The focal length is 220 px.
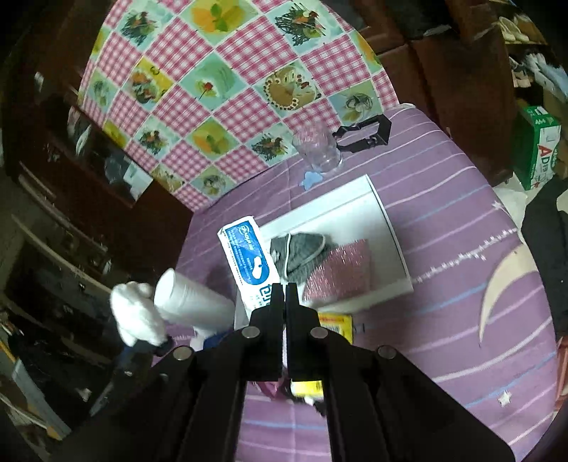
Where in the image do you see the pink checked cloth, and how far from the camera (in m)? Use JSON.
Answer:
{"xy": [227, 89], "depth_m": 0.406}

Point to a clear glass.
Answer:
(317, 149)

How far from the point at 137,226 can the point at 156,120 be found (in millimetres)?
659

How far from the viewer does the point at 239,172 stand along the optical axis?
652 millimetres

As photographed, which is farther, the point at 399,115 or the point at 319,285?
the point at 399,115

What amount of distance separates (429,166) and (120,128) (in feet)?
2.56

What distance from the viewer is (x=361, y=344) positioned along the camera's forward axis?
0.23m

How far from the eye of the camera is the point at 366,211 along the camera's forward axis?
13.43 inches

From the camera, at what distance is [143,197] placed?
76.6 cm

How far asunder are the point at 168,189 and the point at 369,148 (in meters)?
0.65

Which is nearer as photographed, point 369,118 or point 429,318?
point 429,318

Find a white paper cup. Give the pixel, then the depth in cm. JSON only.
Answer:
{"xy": [191, 298], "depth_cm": 33.6}

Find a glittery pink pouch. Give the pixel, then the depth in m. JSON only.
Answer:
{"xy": [337, 273], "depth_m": 0.289}

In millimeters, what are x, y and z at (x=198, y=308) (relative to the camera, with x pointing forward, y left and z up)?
(344, 142, -128)

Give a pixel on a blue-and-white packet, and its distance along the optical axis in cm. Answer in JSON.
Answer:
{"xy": [249, 259], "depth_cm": 13.5}

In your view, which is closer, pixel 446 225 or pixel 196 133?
pixel 446 225

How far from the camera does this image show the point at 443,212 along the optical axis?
248mm

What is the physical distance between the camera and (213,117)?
47.4cm

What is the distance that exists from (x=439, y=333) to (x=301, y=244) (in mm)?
226

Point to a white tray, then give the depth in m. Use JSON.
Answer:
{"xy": [383, 227], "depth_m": 0.304}

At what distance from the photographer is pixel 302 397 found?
208 millimetres

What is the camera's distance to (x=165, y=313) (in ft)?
1.03

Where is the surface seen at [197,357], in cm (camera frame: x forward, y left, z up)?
(6.8, 3.1, -4.6)
